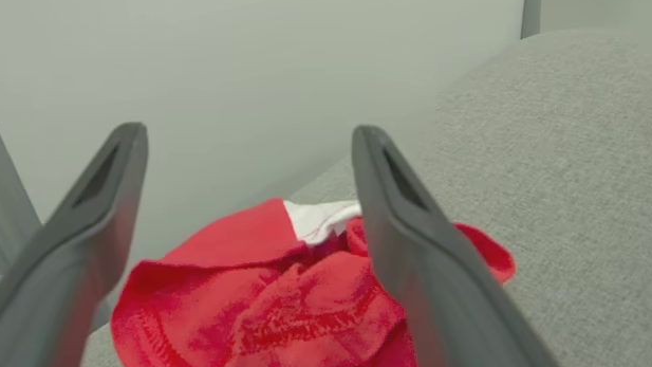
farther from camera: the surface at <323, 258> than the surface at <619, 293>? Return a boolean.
False

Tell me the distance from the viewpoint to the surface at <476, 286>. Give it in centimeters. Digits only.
7.7

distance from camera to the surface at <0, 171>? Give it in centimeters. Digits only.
42.5

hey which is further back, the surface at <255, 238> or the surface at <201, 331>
surface at <255, 238>

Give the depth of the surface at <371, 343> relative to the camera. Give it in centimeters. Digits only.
16.8

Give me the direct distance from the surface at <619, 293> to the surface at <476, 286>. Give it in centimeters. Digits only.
20.8

